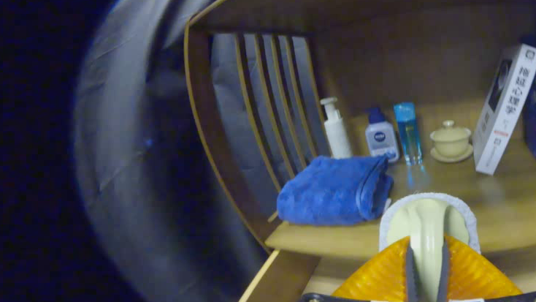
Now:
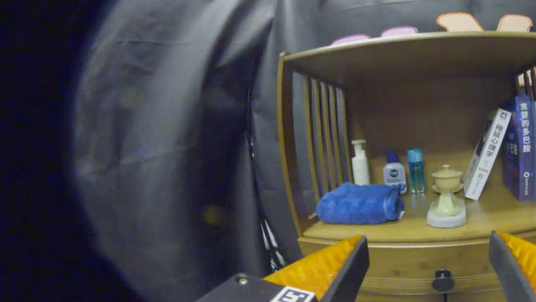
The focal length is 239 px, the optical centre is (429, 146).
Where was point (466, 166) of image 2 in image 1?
[475, 121]
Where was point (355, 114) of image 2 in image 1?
[326, 65]
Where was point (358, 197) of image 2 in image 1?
[324, 188]
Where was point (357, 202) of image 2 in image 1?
[321, 197]
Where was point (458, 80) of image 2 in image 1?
[458, 9]
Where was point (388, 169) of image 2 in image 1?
[372, 132]
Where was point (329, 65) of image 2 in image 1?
[259, 10]
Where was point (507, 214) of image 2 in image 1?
out of view
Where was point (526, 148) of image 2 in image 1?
out of view
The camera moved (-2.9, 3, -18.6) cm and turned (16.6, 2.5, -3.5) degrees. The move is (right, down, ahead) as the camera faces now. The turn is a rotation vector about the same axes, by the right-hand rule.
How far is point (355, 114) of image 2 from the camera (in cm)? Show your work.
Match in image 1: (326, 65)
Lens distortion: too large to triangulate
Estimated depth ~ 73.3 cm
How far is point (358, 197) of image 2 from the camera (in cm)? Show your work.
Match in image 1: (324, 188)
Lens distortion: too large to triangulate
Estimated depth ~ 47.4 cm
